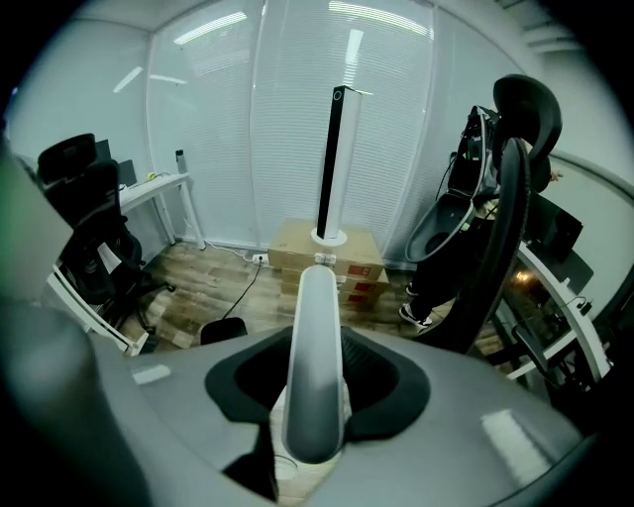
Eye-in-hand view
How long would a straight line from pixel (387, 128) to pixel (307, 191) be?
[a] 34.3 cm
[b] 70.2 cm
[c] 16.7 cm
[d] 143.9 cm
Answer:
b
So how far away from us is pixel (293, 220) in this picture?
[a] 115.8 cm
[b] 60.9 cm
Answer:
a
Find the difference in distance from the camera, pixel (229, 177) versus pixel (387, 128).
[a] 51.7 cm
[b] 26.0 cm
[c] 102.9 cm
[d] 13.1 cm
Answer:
b
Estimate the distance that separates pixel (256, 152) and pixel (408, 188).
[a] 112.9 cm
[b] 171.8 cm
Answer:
a
